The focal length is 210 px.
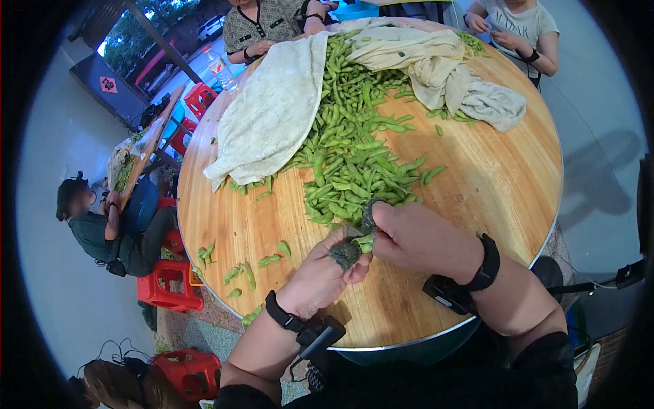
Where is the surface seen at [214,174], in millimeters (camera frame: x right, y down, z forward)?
(-264, -70, 401)

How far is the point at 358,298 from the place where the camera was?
277 mm

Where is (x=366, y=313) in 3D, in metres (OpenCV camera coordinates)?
(0.045, 0.150, 0.266)

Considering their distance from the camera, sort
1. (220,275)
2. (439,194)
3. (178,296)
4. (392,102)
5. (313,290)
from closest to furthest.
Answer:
(313,290), (439,194), (220,275), (392,102), (178,296)

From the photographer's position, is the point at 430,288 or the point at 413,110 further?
the point at 413,110

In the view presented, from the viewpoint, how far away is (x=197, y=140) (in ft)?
1.966

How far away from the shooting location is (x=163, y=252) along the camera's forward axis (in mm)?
1518

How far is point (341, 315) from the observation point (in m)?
0.273

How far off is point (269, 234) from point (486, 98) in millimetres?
493

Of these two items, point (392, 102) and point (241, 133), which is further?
point (392, 102)

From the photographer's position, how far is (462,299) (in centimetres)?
19.7

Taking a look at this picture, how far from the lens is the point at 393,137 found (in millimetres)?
361

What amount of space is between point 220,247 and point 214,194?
0.147 m

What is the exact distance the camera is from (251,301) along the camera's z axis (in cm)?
32.3

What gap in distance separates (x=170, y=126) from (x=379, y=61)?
5.720 ft

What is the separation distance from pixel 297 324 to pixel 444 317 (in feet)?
0.653

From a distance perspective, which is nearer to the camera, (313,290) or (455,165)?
(313,290)

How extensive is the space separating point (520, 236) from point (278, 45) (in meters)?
0.621

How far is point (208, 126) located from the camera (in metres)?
0.612

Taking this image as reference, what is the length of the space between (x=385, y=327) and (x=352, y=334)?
47mm

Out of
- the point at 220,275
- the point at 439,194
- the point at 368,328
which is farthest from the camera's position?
the point at 220,275

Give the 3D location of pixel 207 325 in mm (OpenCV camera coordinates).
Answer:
(-942, 877, 1144)

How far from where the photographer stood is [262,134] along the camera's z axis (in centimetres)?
35.7
